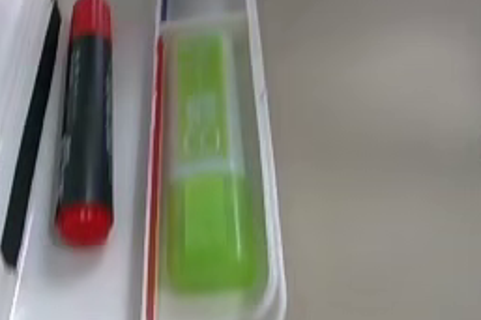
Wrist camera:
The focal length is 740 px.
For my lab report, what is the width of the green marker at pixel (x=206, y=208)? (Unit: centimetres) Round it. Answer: 2
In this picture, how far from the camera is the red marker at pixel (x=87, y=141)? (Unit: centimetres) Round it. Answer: 25
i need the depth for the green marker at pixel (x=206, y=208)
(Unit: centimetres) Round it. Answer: 23
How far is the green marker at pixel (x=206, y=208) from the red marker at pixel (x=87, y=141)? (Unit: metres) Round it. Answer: 0.05
